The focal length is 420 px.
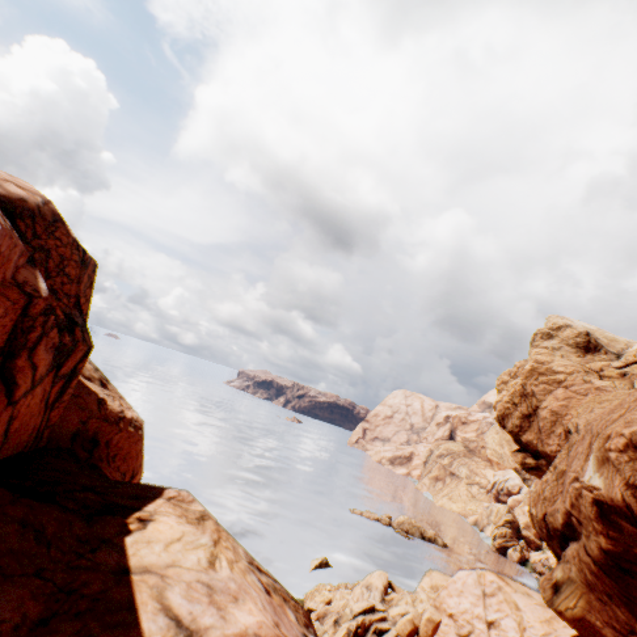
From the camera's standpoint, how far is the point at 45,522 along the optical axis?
355 inches

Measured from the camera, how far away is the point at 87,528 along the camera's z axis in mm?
9497

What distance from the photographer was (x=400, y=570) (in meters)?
56.5

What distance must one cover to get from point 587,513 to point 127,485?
68.5 feet

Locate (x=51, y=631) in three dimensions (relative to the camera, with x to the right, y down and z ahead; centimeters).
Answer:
(-448, 523, 680)

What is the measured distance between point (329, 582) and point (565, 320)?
56.0 m

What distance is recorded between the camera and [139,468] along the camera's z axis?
2140 cm

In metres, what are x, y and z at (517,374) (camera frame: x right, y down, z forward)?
(30.17, 8.57, 65.97)

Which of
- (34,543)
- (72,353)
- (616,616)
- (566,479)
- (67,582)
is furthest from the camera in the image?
(566,479)

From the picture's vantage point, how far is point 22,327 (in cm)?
1050

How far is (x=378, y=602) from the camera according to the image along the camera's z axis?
34515 millimetres

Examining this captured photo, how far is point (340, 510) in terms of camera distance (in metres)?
74.3

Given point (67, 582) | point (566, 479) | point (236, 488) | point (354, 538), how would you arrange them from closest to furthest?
point (67, 582)
point (566, 479)
point (354, 538)
point (236, 488)

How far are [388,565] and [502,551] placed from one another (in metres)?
35.1

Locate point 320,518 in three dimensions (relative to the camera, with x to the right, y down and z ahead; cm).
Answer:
(10, 3170, 6662)

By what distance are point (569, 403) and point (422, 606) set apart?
111 ft

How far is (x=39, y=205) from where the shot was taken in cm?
1351

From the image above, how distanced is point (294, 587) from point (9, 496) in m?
40.9

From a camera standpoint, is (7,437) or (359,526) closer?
(7,437)

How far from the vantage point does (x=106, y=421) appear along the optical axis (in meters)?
19.2

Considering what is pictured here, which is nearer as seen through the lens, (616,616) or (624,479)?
(624,479)

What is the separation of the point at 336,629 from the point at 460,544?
53.8 metres

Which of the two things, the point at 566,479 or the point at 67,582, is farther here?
the point at 566,479
